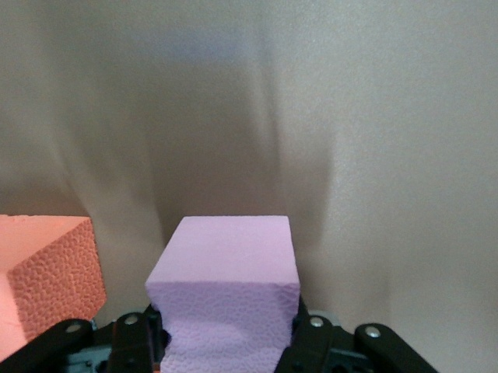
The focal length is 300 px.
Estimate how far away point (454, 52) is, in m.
0.14
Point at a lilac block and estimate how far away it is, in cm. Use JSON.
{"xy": [222, 285], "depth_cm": 11.4}
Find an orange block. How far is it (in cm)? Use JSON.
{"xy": [50, 275], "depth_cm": 14.6}
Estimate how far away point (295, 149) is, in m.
0.16
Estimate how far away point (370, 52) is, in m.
0.14
